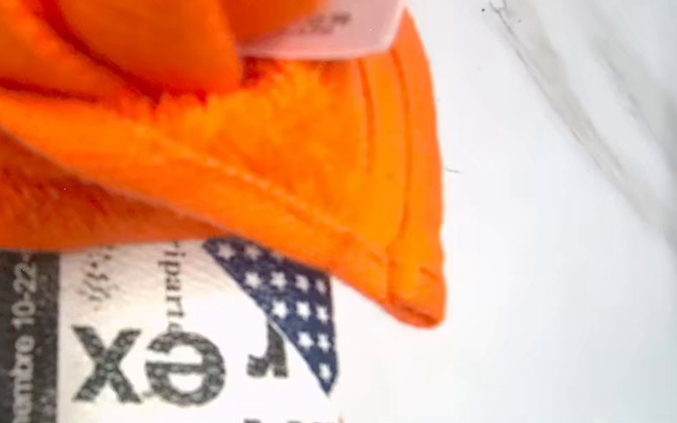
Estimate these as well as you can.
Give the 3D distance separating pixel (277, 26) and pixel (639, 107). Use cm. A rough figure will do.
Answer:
35 centimetres.
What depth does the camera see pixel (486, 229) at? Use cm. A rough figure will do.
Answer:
34 centimetres.
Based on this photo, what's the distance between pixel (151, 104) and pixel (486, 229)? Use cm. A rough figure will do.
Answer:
29 centimetres.
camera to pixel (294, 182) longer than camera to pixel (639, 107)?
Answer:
Nope.
